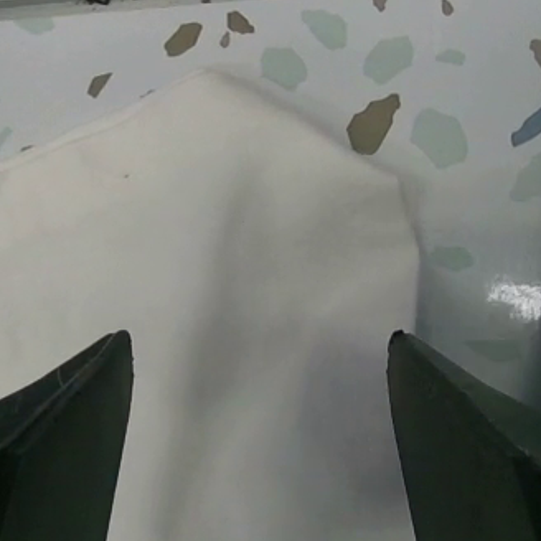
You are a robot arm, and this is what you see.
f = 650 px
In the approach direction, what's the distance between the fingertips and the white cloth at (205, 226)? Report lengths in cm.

The white cloth at (205, 226): 5.9 cm.

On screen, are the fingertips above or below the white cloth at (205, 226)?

The fingertips appear below the white cloth at (205, 226) in the picture.

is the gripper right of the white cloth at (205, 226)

Yes.

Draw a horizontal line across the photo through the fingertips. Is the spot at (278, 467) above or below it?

In the photo, the spot at (278, 467) is below the fingertips.

